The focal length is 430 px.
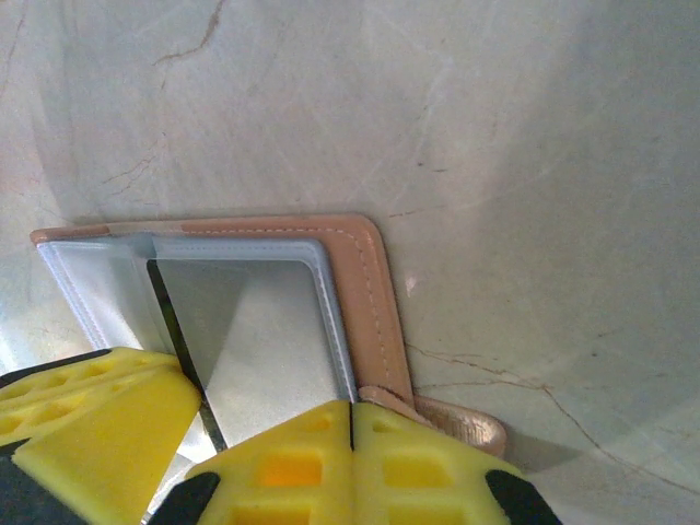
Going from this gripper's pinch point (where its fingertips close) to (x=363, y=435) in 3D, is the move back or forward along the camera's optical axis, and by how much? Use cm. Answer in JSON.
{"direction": "back", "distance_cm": 1.8}

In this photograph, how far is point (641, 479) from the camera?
0.07 meters

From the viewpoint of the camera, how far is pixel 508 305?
70mm

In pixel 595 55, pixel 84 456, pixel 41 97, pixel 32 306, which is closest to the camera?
pixel 595 55

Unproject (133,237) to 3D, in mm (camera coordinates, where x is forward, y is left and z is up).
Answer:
(129, 63, 8)

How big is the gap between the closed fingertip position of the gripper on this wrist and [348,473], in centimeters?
2.9

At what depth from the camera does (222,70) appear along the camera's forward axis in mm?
84

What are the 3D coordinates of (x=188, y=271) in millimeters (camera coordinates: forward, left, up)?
(108, 39, -2)

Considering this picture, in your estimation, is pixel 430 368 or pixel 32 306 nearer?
pixel 430 368

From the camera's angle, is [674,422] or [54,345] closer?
[674,422]

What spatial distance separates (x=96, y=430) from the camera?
0.10m

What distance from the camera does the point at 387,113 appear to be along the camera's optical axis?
0.07 metres

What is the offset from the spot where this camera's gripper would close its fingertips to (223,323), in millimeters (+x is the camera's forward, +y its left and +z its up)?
(16, 32, 20)

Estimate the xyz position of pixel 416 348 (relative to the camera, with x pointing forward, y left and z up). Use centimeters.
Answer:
(8.5, -1.4, -1.7)

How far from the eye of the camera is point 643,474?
68mm

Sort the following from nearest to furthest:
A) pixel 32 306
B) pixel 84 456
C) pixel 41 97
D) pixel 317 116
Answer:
pixel 317 116, pixel 84 456, pixel 41 97, pixel 32 306

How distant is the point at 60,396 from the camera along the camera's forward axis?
0.378 feet

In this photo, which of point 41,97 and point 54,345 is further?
point 54,345

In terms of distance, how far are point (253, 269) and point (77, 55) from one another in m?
0.08

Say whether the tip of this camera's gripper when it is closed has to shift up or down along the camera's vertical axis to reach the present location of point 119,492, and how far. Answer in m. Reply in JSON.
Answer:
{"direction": "down", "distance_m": 0.020}

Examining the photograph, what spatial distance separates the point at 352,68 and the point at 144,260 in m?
0.08

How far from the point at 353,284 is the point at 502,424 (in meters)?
0.04

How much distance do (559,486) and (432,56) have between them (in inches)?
3.08

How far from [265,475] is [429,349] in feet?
0.12

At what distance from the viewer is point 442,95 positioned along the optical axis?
0.06 metres

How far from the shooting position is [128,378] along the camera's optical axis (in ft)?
0.39
